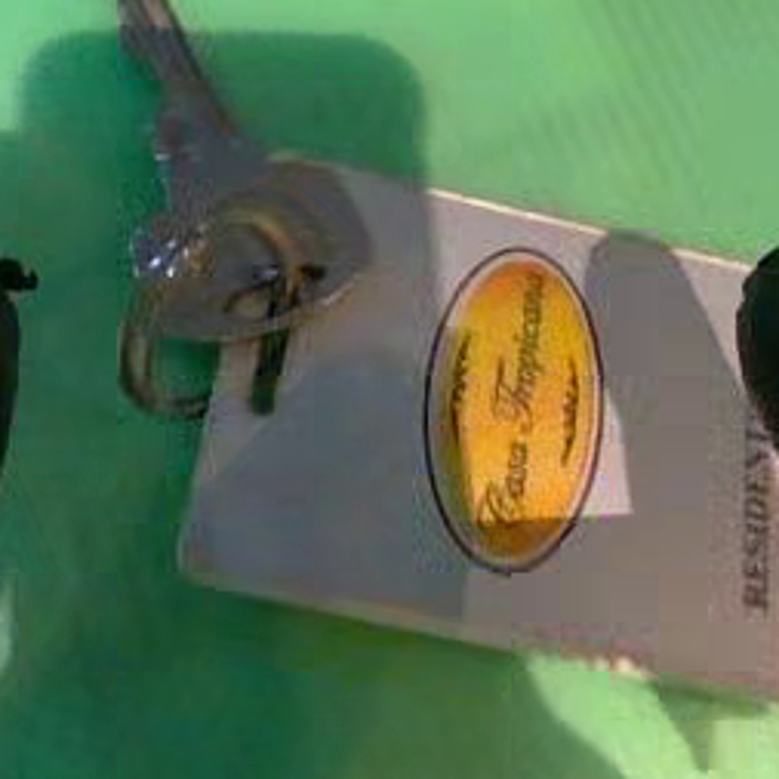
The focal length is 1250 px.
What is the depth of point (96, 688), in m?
0.116
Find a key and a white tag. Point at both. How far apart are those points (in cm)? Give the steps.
Key: pixel (195, 152), depth ≈ 13.4 cm
White tag: pixel (558, 448), depth ≈ 12.5 cm
Difference in the image plane ≈ 4.8 cm
Depth difference = 13.4 - 12.5 = 0.9 cm
Distance = √(difference in the image plane² + depth difference²) = √(4.8² + 0.9²) = 4.9 cm
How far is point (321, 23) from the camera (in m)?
0.144
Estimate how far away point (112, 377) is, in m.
0.126
